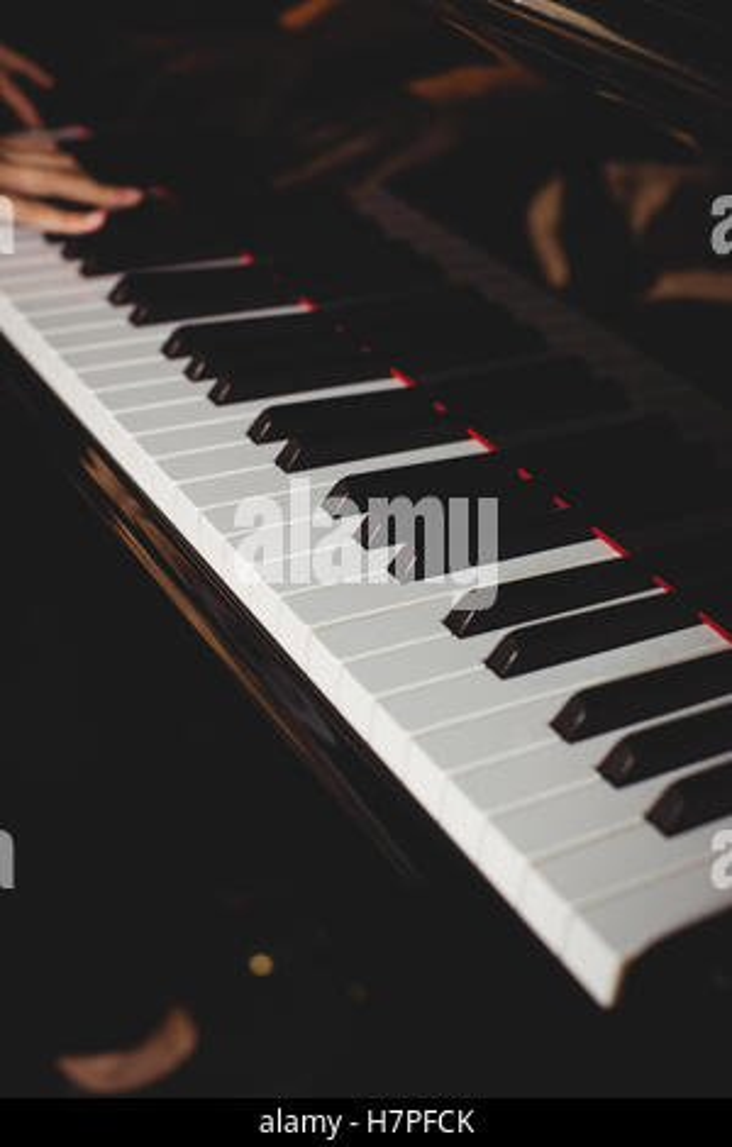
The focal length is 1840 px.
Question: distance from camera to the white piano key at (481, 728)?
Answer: It's roughly 71.4 cm from the lens.

